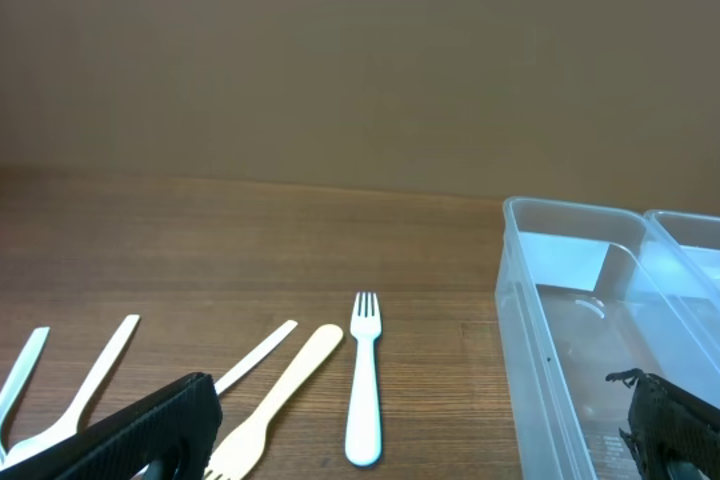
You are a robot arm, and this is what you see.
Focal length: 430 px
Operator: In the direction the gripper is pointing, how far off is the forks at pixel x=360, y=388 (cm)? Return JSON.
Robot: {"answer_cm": 15.8}
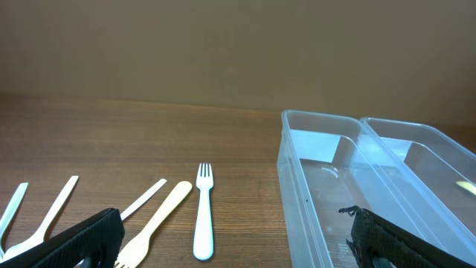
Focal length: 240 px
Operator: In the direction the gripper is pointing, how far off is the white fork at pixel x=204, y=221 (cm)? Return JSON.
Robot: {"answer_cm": 15.1}
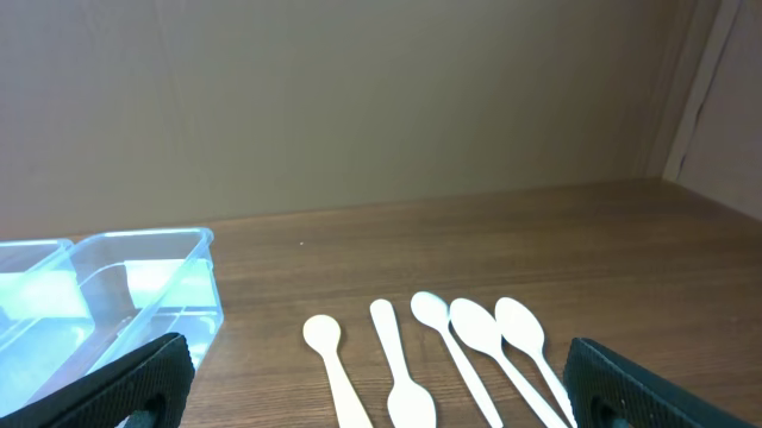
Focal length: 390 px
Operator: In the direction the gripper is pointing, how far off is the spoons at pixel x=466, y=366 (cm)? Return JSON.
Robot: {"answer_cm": 16.8}
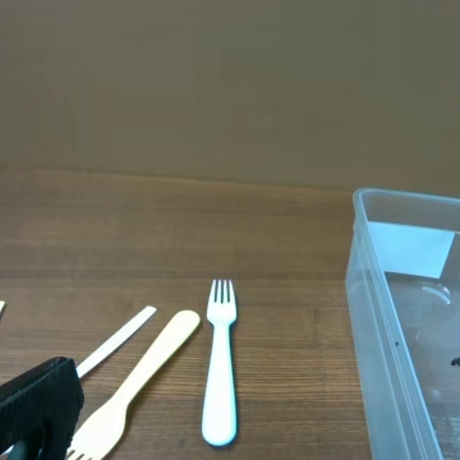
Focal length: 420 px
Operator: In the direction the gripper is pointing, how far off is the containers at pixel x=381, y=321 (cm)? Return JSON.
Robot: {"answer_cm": 13.0}
